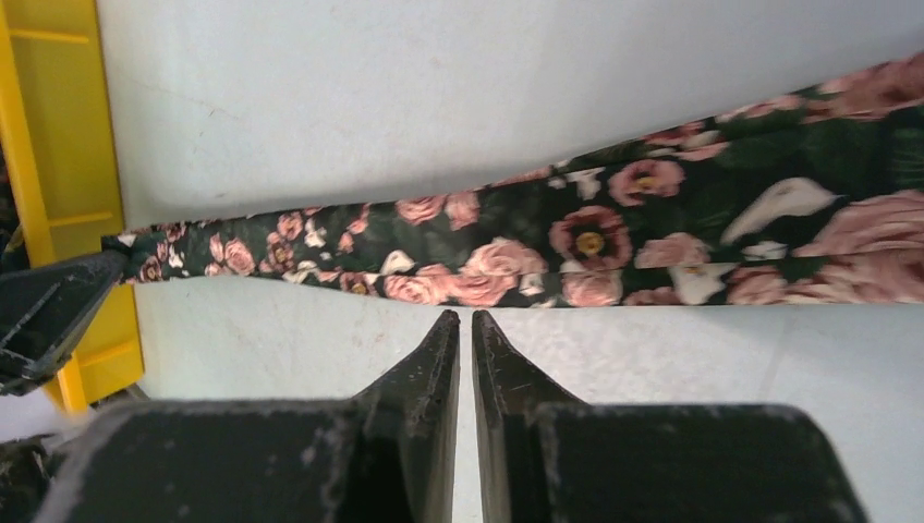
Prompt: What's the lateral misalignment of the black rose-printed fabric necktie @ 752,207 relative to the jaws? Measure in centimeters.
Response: right 7.2

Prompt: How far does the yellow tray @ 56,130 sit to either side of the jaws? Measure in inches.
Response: left 10.8

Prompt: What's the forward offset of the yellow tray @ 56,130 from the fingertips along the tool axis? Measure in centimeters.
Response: 18.5

